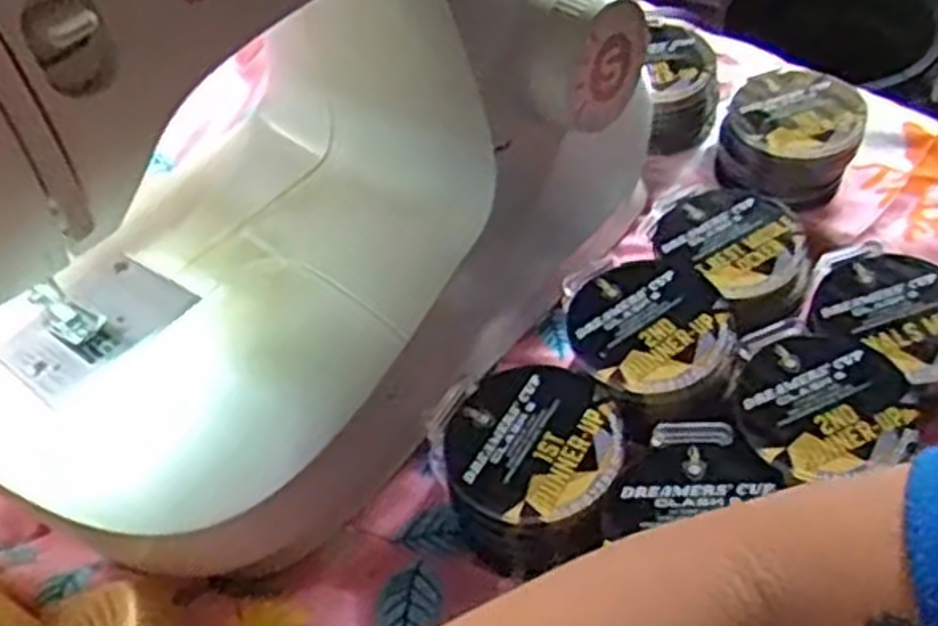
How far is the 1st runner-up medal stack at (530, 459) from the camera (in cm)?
41.7
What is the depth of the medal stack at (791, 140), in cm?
55.3
